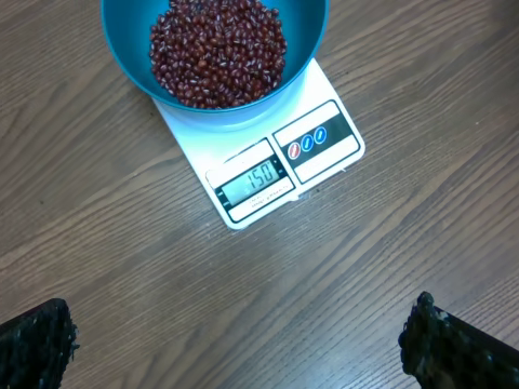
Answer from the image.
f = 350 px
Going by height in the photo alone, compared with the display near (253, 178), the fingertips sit lower.
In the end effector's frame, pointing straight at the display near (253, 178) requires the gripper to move down.
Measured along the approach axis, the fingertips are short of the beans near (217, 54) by 24.6 centimetres.
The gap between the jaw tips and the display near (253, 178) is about 24.3 centimetres.
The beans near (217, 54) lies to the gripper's left.
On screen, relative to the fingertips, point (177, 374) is lower.
